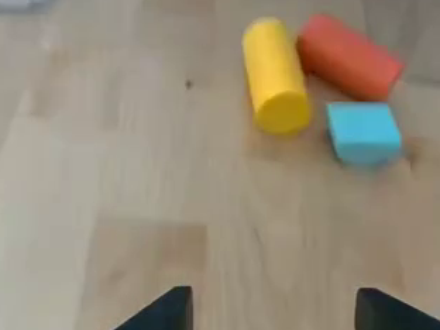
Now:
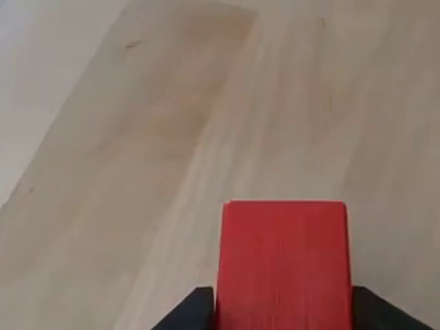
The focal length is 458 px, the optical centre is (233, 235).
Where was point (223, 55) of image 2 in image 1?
[193, 275]
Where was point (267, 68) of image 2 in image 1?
[231, 281]
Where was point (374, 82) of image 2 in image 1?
[309, 280]
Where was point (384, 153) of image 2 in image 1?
out of view
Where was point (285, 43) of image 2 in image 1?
[237, 255]
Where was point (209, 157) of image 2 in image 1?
out of view
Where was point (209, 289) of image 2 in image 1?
on the gripper
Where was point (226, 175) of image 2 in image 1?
out of view
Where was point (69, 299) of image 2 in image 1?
out of view
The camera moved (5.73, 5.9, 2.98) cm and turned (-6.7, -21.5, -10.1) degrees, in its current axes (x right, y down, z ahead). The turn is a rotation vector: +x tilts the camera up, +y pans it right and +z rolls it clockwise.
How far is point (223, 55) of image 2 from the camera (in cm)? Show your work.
Match in image 1: (193, 275)
Lens distortion: small
Without the rotation = (193, 275) rotated by (6.7, 21.5, 10.1) degrees = (366, 229)
Disparity in y = 229 - 55 = 174 px
Pixels from centre = 229 - 235 = -6 px
Depth = (focal length × move down - pixels from centre × move ahead) / disparity = (458 × 5.9 - (-6) × 2.98) / 174 = (2702.2 - (-17.88)) / 174 = 2720.08 / 174 = 15.6 cm
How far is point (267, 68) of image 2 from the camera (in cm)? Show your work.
Match in image 1: (231, 281)
Lens distortion: small
Without the rotation = (231, 281) rotated by (6.7, 21.5, 10.1) degrees = (406, 243)
Disparity in y = 243 - 68 = 175 px
Pixels from centre = 243 - 235 = 8 px
Depth = (focal length × move down - pixels from centre × move ahead) / disparity = (458 × 5.9 - 8 × 2.98) / 175 = (2702.2 - 23.84) / 175 = 2678.36 / 175 = 15.3 cm
